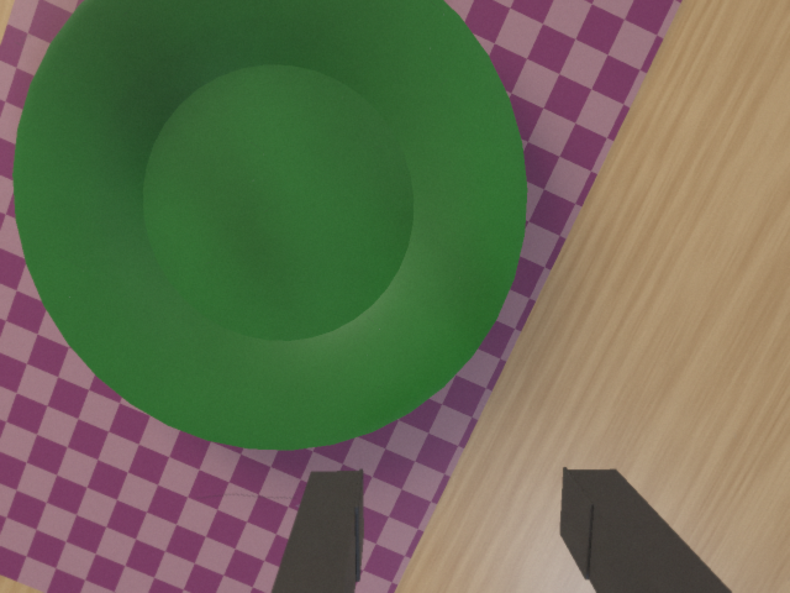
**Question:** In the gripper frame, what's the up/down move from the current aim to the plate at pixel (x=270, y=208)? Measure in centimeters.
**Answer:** 7.9 up

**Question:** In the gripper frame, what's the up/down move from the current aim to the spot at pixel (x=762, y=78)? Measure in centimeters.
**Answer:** 12.5 up

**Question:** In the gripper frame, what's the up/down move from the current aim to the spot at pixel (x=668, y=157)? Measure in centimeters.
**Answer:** 9.8 up

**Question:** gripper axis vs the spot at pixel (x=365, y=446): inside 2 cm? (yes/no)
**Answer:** No

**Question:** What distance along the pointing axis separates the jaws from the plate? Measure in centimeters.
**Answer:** 6.0

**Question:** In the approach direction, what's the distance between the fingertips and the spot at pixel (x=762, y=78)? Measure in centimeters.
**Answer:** 6.3

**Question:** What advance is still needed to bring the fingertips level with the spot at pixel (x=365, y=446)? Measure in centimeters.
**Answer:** 6.1

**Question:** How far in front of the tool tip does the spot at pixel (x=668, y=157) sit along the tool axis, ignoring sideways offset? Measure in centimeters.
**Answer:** 6.3

